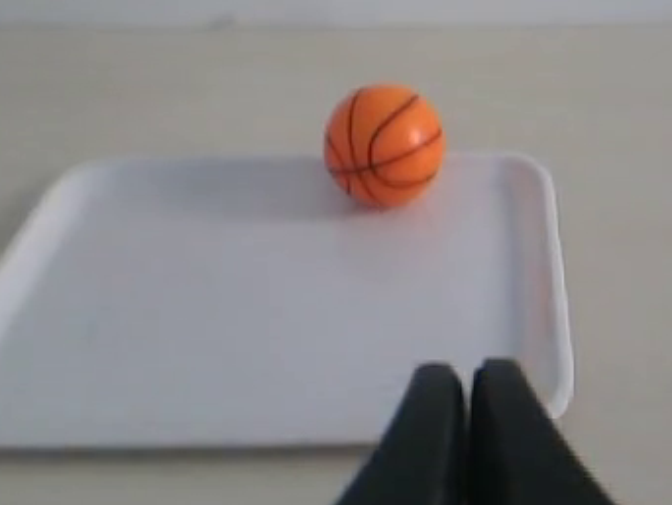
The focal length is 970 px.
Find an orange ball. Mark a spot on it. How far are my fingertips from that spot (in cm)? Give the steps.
Where the fingertips would meet: pixel (466, 431), depth ≈ 12.0 cm
Orange ball: pixel (386, 144), depth ≈ 45.5 cm
Ahead = object depth - fingertip depth = 45.5 - 12.0 = 33.5 cm
Right of the fingertips ≈ -3.9 cm
Down from the fingertips ≈ -4.6 cm
Total distance = √(ahead² + right² + down²) = √(33.5² + (-3.9)² + (-4.6)²) = 34.0 cm
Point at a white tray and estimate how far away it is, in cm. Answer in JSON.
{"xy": [197, 311], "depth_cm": 43.1}
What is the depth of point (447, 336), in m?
0.412
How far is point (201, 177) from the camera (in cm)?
52.1
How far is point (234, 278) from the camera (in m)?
0.450
